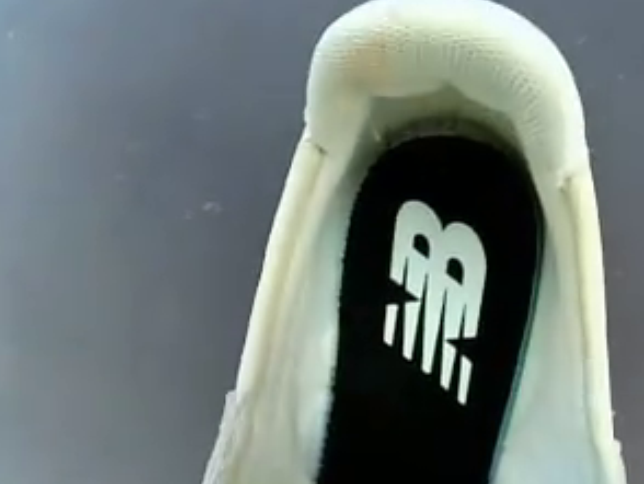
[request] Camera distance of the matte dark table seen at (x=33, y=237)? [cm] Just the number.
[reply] 22.6
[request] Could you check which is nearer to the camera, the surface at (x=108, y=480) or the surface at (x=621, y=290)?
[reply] surface at (x=621, y=290)
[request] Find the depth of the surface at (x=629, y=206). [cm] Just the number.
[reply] 15.9
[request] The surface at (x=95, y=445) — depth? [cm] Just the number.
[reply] 20.9
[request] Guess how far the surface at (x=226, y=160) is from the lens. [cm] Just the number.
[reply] 19.9
